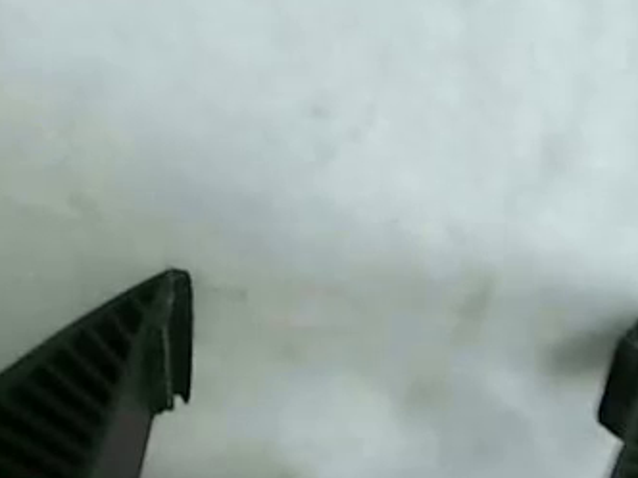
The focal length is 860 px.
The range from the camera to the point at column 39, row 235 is 119 millimeters.
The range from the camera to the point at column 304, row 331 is 124 millimeters.
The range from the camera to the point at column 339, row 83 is 114 millimeters.
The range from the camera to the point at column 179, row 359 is 119 millimeters.
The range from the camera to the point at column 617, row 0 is 112 millimeters.
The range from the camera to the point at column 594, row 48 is 114 millimeters.
